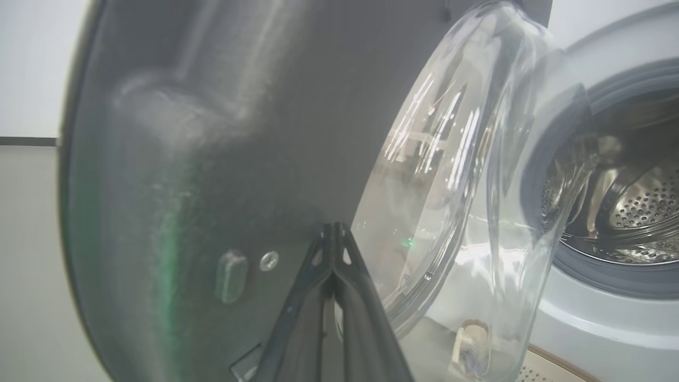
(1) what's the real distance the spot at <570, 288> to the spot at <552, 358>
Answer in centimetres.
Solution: Approximately 12.4 cm.
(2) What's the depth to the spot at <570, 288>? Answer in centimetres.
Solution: Approximately 42.2 cm.
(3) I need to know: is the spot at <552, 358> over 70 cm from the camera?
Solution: No.
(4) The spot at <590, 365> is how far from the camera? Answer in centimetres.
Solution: Approximately 40.0 cm.
